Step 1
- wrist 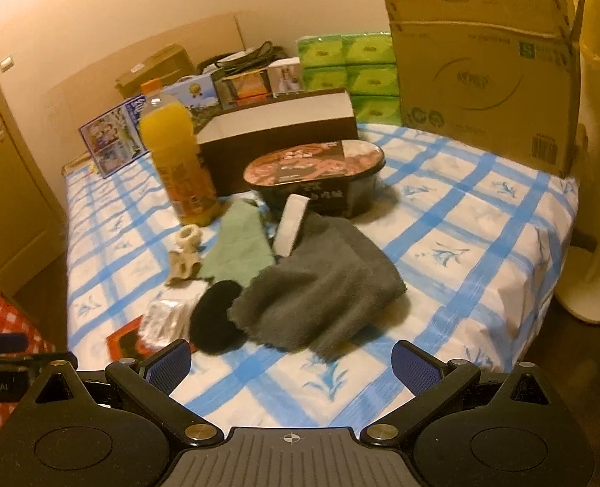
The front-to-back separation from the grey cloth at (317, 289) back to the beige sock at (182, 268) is 0.090 metres.
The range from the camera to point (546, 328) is 0.698 metres.
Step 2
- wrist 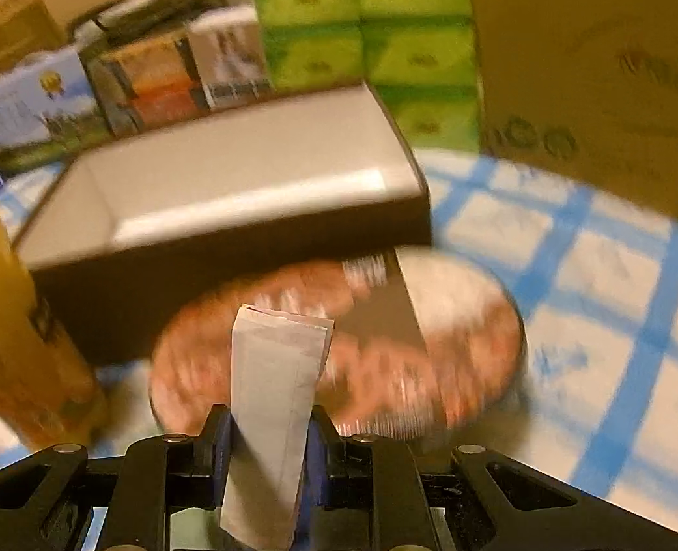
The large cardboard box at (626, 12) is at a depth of 0.333 metres.
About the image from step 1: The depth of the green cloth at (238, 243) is 0.388 metres.
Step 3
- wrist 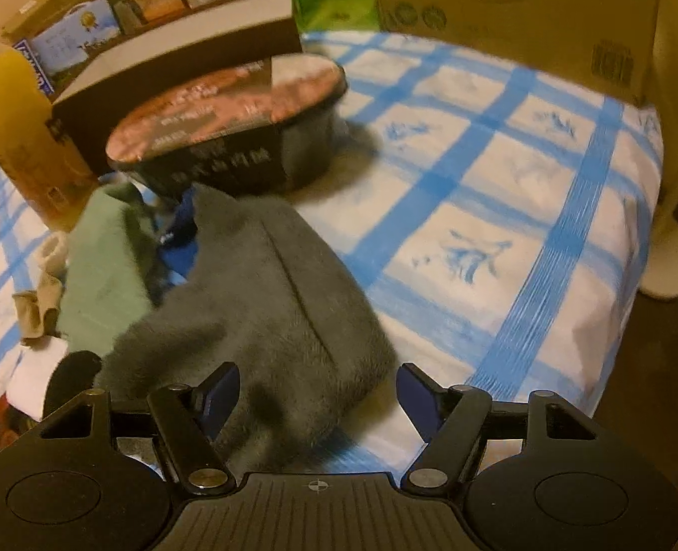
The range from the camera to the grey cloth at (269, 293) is 0.206 metres.
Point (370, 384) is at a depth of 0.174 metres.
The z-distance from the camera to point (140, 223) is 0.271 metres.
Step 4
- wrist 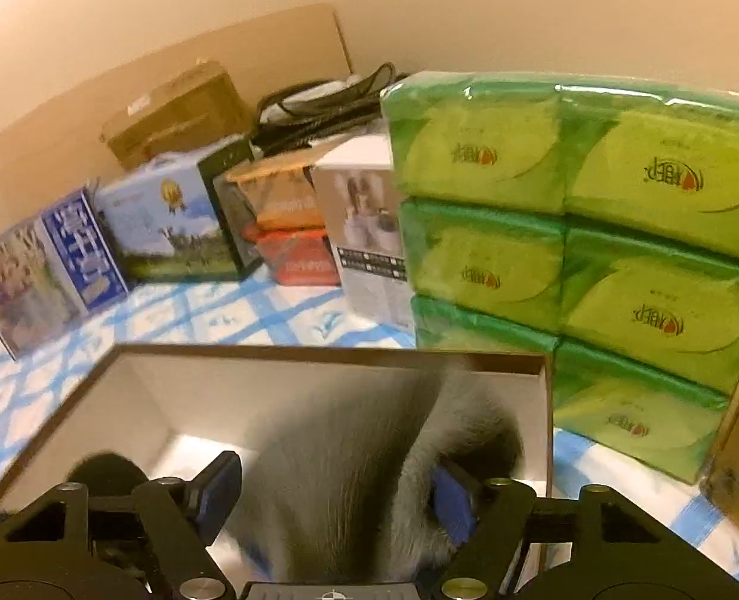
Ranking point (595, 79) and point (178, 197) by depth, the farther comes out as point (178, 197).
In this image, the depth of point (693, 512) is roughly 0.219 metres.
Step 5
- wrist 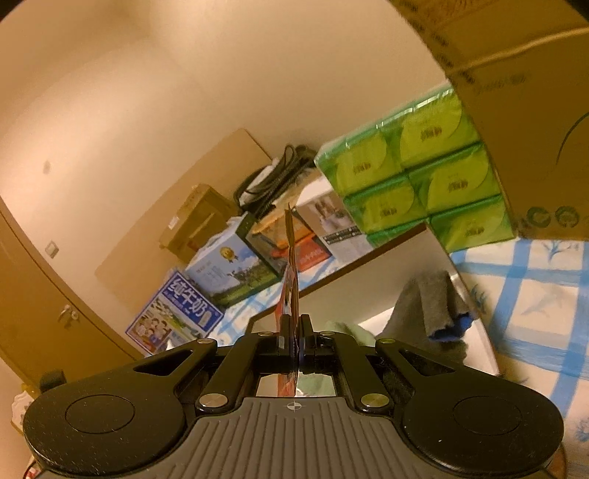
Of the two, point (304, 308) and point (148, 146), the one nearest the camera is point (304, 308).
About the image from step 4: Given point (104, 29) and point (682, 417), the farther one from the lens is point (104, 29).
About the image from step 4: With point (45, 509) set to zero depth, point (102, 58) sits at 1.101 metres.
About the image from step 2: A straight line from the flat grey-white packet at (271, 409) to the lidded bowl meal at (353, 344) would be 0.143 metres long.
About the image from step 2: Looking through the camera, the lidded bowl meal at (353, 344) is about 0.261 metres away.
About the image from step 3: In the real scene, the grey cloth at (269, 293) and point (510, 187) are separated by 0.214 metres, point to point.
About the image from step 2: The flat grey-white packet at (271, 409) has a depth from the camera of 0.120 metres.
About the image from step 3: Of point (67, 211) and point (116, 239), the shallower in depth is point (116, 239).
